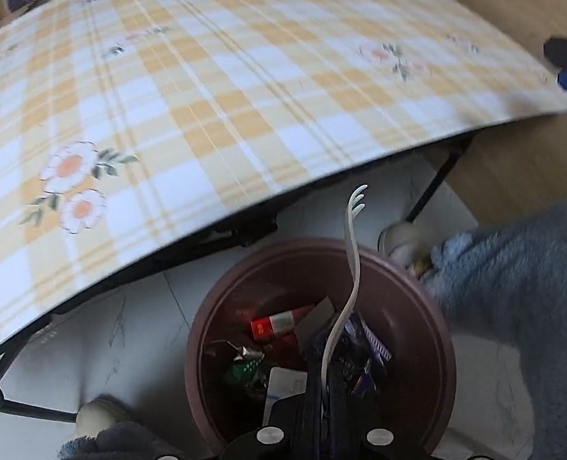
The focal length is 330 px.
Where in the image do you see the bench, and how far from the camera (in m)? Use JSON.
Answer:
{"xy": [217, 78], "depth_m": 0.221}

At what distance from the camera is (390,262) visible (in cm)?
33.9

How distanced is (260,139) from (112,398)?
58.0cm

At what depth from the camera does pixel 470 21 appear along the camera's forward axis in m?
0.462

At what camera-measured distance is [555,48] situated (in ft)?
0.352

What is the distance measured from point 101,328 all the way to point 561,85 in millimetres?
776

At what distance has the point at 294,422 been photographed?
0.266ft

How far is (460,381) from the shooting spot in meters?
0.614

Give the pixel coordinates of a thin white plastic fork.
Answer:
(354,267)

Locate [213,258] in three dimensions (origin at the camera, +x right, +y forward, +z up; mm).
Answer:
(-148, 695, -58)

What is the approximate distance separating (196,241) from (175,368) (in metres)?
0.503

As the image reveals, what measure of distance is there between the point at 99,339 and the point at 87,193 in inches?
21.31

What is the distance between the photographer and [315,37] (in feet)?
0.909

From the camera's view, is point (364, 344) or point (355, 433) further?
point (364, 344)

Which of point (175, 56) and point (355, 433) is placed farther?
point (175, 56)

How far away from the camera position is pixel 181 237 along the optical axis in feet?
0.498

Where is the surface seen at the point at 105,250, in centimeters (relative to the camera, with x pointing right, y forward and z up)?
(-8.5, 14.3, -0.6)

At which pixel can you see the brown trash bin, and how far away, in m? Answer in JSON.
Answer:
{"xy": [433, 337], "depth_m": 0.307}

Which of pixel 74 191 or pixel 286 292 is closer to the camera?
pixel 74 191

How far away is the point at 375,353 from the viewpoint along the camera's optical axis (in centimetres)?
37.5
